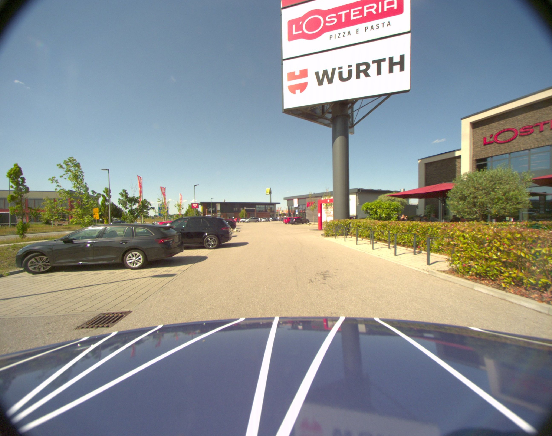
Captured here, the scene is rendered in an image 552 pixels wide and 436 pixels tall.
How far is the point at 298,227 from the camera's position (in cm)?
2835

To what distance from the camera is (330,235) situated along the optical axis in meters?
13.1

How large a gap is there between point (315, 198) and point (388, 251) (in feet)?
109

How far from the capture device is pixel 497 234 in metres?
4.27

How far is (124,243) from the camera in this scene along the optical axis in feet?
20.1

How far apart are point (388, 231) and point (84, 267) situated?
11.8 m

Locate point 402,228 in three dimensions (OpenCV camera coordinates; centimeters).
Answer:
(534, 34, 824)

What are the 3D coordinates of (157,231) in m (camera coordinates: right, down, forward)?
(-4.04, 0.38, 6.51)

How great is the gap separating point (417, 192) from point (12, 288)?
1660 cm

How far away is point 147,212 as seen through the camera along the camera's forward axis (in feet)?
59.3

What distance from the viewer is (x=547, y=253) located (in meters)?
2.98

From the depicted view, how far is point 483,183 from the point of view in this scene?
568cm

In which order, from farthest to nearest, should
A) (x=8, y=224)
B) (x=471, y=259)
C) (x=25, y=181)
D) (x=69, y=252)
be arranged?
(x=8, y=224) > (x=25, y=181) > (x=69, y=252) > (x=471, y=259)

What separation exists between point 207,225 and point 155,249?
4.28 meters

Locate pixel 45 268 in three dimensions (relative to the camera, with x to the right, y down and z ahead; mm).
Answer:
(-7046, 1462, 5909)

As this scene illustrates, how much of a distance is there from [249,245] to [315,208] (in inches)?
909

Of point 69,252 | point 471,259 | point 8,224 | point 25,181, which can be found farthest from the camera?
point 8,224

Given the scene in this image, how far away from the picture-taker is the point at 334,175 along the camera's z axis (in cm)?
1452

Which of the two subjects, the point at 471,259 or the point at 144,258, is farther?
the point at 144,258

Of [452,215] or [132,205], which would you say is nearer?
[452,215]

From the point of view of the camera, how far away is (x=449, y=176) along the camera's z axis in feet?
58.9

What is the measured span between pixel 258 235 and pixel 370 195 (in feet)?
76.5

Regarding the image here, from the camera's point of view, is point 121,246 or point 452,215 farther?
point 452,215
